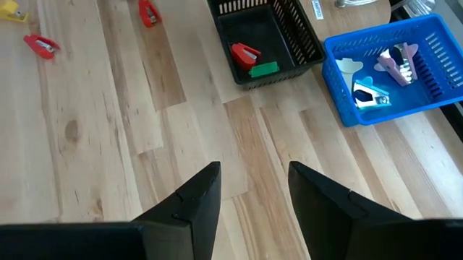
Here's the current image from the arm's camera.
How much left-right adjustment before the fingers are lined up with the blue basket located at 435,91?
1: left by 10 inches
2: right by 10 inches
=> 2
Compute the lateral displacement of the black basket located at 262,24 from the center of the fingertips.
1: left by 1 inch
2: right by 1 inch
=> 2
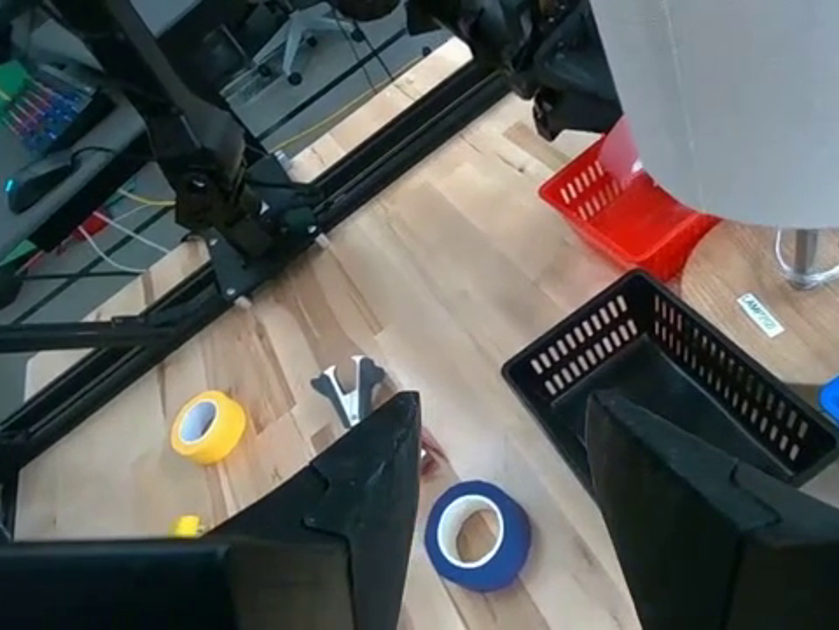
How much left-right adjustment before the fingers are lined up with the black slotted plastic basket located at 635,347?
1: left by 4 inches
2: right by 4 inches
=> 2
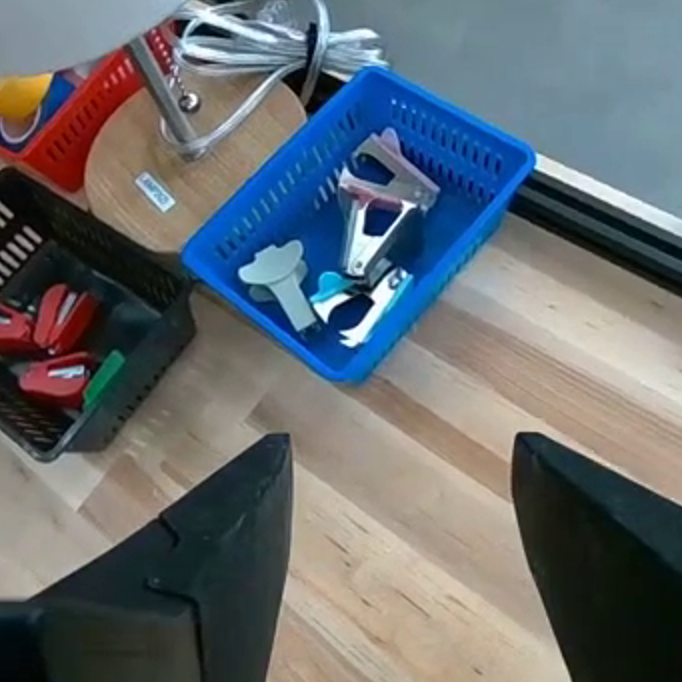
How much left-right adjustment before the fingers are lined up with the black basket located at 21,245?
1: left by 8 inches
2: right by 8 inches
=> 1
